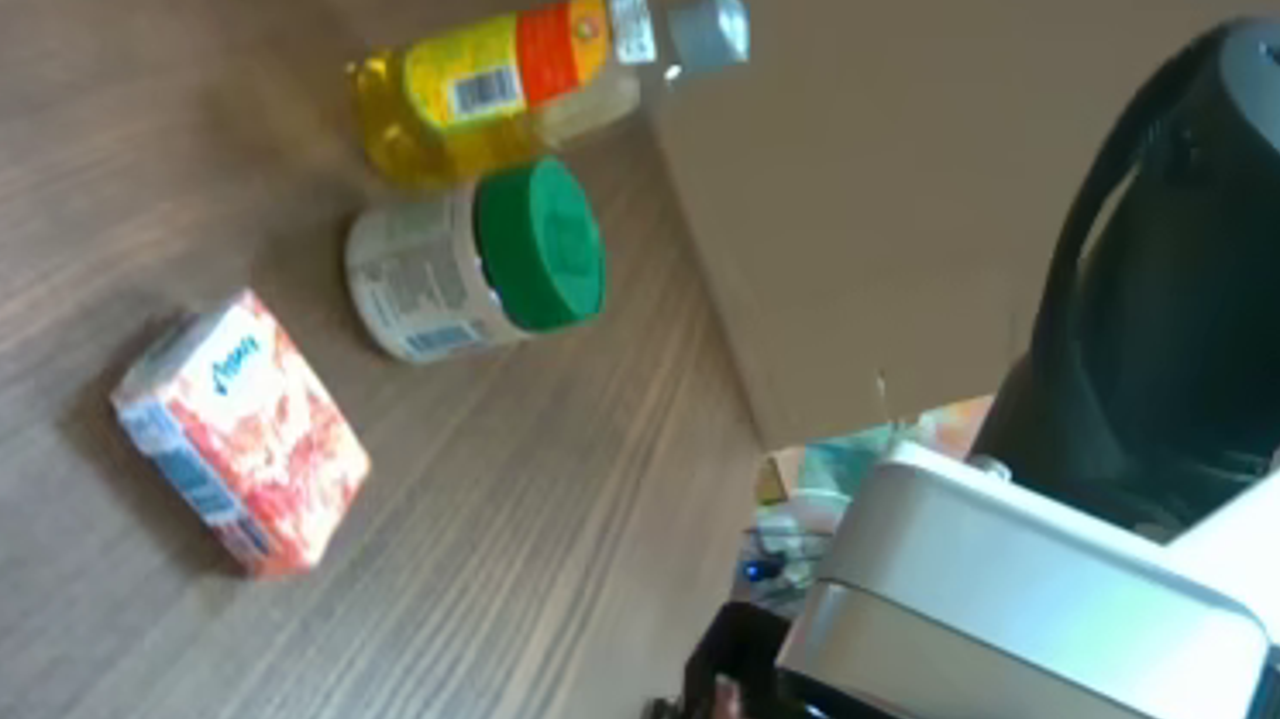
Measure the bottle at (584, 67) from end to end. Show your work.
Real size ~ 16.5 cm
Endpoints: (361, 134), (744, 19)
Size in pixels = sqrt((744 - 361)**2 + (134 - 19)**2) = 400 px
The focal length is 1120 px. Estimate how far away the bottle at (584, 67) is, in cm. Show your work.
Depth = focal length * real size / size in pixels = 1120 * 16.5 / 400 = 46.2 cm
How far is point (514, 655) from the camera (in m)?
0.495
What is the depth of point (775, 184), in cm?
86.3
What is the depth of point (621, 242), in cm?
73.7
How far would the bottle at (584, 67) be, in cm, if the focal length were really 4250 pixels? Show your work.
Depth = focal length * real size / size in pixels = 4250 * 16.5 / 400 = 175.3 cm
